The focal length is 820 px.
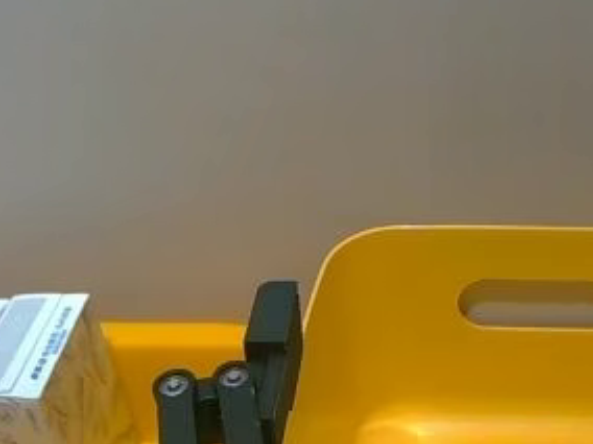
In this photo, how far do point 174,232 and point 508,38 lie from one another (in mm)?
186

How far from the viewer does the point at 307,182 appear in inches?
14.92

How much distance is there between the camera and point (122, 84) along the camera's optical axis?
36.6cm

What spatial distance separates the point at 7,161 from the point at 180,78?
0.100 metres

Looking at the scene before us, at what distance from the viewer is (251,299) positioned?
427 millimetres

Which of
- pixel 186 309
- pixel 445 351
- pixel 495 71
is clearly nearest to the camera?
pixel 495 71

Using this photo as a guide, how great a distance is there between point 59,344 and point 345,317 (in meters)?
0.123

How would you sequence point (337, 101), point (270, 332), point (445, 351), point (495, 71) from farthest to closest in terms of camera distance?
point (445, 351) → point (337, 101) → point (495, 71) → point (270, 332)

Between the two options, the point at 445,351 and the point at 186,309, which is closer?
the point at 445,351

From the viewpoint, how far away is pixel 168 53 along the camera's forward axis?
35.2 centimetres

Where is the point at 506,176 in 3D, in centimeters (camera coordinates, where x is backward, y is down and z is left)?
(-35.8, -2.0, -9.3)

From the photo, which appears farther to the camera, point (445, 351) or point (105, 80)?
point (445, 351)

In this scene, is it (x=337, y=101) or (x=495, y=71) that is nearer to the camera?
(x=495, y=71)

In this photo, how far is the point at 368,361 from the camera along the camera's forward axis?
0.416 meters

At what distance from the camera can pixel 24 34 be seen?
1.180 feet

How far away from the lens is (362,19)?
32.6cm

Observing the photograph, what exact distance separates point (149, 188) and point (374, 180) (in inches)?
4.18

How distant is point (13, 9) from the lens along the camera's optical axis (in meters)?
0.353

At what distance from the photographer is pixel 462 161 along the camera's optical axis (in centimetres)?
35.8

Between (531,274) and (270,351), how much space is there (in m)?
0.247

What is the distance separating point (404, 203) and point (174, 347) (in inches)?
5.05

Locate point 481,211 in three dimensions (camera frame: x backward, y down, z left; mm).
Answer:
(-371, -5, -85)

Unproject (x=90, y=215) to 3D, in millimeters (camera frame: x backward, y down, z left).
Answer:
(-413, -4, 97)
